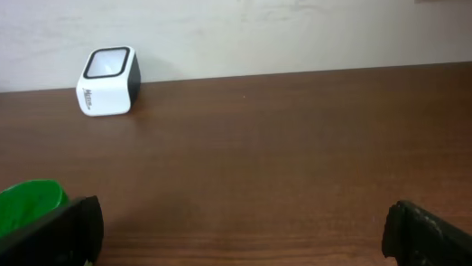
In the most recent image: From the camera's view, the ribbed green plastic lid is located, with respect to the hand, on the left.
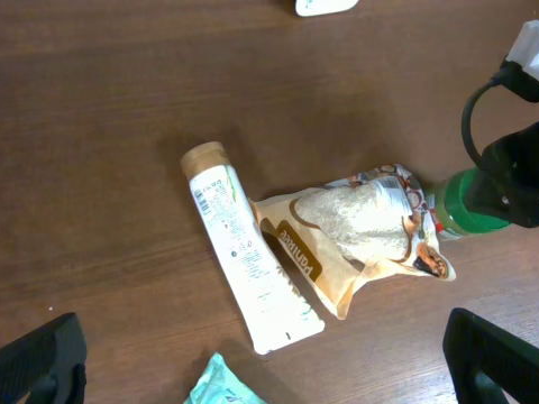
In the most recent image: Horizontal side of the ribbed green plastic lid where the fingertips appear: left
